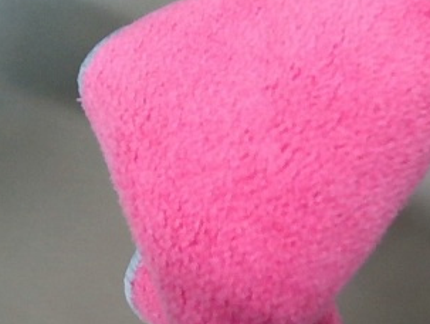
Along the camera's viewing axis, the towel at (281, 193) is 5.4 inches out.
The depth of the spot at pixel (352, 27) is 5.6 inches.
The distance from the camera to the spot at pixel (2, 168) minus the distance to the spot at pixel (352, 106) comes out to 14.8 inches.
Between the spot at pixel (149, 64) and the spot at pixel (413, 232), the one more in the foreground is the spot at pixel (149, 64).
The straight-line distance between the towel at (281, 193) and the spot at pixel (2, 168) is 16.9 inches.
